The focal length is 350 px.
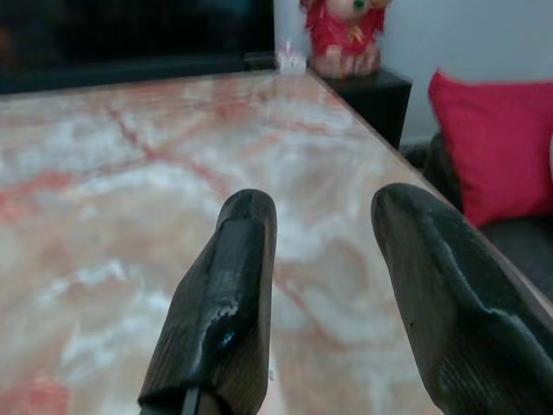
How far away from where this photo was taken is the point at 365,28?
127.9cm

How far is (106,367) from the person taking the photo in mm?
221

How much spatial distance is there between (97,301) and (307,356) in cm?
16.3

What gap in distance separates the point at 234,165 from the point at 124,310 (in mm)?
221

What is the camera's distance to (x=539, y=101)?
828 millimetres

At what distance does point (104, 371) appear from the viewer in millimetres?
220

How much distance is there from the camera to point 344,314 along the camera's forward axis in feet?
0.818

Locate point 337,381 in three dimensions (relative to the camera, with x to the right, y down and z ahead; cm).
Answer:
(3.7, 10.6, 21.0)

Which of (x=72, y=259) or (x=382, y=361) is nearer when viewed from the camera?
(x=382, y=361)

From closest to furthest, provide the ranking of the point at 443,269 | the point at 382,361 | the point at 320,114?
1. the point at 443,269
2. the point at 382,361
3. the point at 320,114

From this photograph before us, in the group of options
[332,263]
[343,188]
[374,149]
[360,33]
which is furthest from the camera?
[360,33]

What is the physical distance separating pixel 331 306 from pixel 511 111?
823mm

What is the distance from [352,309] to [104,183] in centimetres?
31.2

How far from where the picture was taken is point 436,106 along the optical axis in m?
0.863

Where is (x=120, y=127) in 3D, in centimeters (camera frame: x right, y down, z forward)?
(-24.1, -12.1, 54.0)

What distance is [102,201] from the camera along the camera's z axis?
373 millimetres

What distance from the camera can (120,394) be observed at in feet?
0.681

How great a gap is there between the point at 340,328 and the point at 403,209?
178 mm

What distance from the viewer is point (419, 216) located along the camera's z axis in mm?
76

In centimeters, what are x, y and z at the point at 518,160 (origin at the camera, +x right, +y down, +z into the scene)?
(55.4, -10.3, 79.4)

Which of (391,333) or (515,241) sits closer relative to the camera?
(391,333)

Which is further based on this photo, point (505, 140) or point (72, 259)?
point (505, 140)

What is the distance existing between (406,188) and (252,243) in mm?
45
